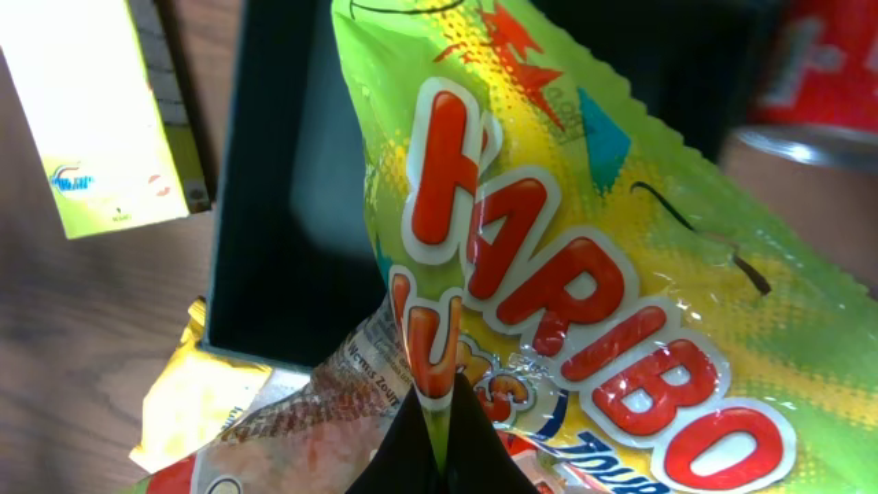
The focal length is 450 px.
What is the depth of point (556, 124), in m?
0.108
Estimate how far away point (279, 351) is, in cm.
20.7
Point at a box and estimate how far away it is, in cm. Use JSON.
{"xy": [84, 47], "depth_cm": 21.8}
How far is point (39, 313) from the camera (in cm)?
28.4
